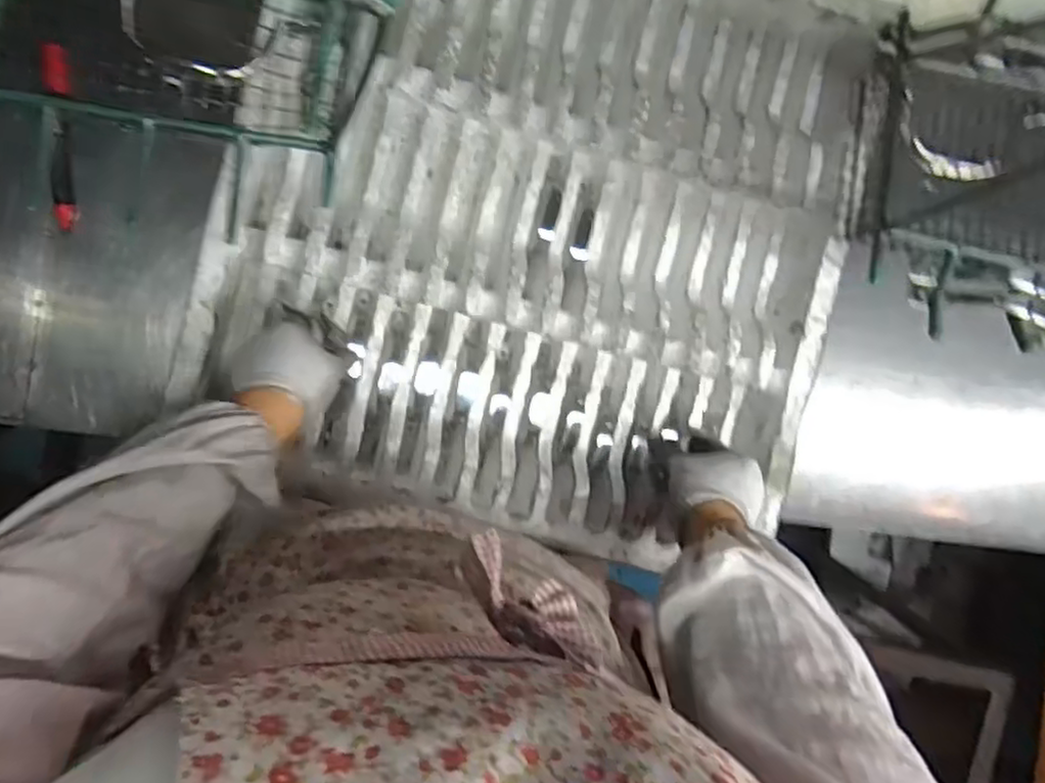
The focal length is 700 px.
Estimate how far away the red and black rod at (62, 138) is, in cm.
60.3
